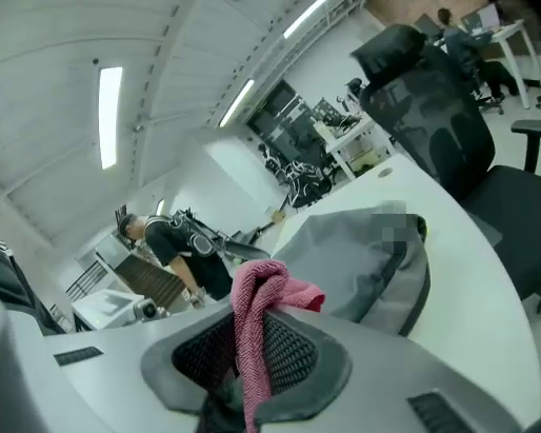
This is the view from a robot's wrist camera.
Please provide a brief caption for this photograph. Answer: Tilted view of a busy indoor workspace
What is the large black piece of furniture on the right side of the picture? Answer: An office chair
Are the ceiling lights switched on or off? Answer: The ceiling lights are switched on.
If I'm looking through this camera, how far away is the spot at pixel <253, 338>? Answer: 0.3 feet
From the camera's point of view, is the pink cloth located at <255, 311> or the spot at pixel <226, 207> farther away? Answer: the spot at pixel <226, 207>
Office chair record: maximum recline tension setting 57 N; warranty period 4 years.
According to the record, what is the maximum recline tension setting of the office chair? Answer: The maximum recline tension setting of the office chair is 57 N.
how far away is the spot at pixel <311, 126> from the camera in this shot Answer: 15.0 feet
